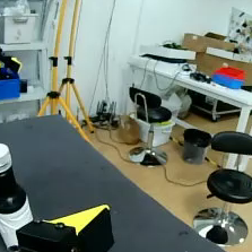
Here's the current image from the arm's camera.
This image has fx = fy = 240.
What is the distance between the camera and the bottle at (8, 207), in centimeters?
about 29.5cm
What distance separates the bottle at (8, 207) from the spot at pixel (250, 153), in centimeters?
about 142.3cm
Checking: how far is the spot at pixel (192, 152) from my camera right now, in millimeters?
about 2149mm
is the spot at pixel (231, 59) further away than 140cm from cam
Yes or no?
yes
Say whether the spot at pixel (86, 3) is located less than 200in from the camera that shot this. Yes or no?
yes
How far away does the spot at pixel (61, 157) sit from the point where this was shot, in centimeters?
about 65.5cm
